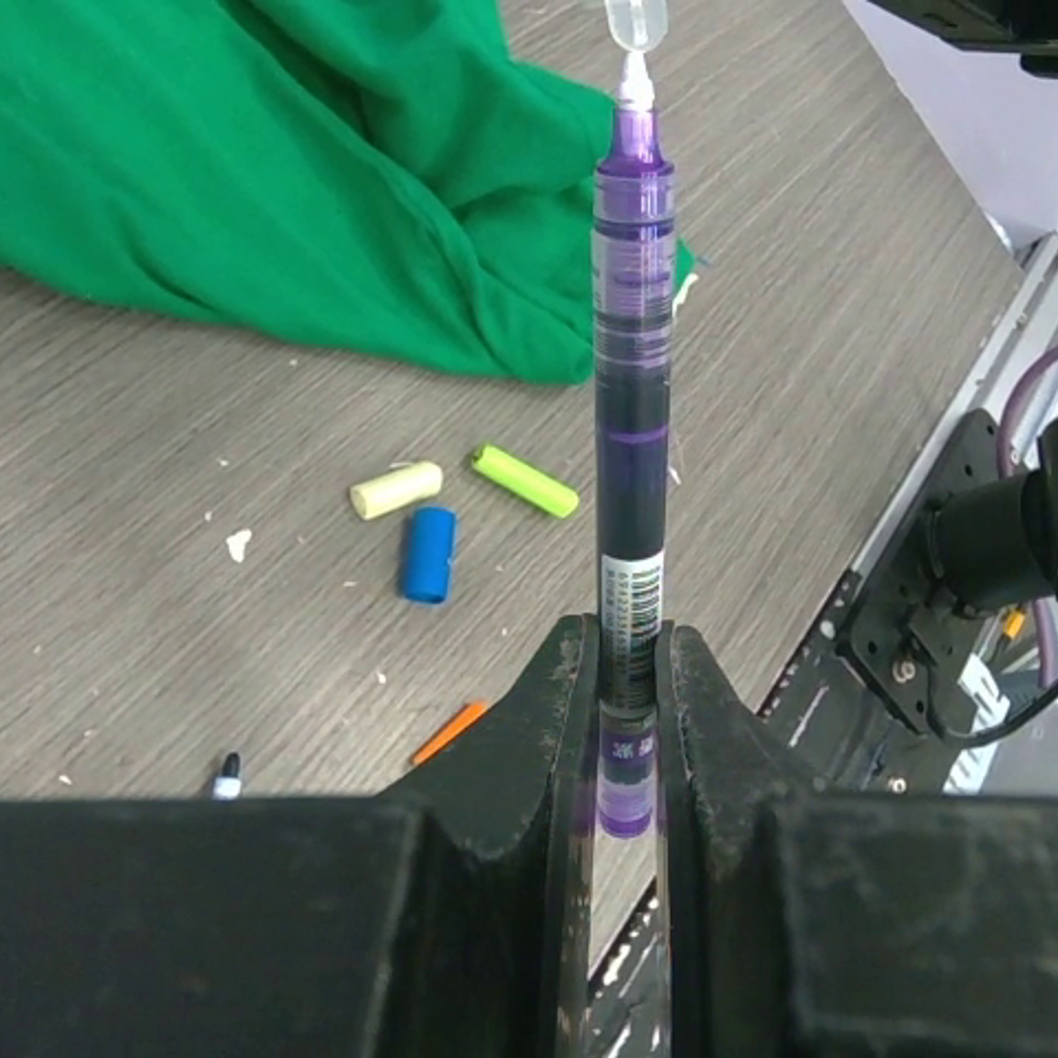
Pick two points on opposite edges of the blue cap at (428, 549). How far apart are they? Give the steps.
Real size ≈ 3.3 cm
Edges: (423, 603), (433, 508)
Apparent size = √((433 - 423)² + (603 - 508)²) = 96 px
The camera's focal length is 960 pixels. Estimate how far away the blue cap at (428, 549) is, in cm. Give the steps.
Depth = focal length × real size / apparent size = 960 × 3.3 / 96 = 33.0 cm
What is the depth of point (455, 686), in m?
0.332
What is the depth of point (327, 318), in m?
0.322
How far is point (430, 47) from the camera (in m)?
0.317
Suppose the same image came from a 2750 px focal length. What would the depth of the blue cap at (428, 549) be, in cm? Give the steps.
Depth = focal length × real size / apparent size = 2750 × 3.3 / 96 = 94.5 cm
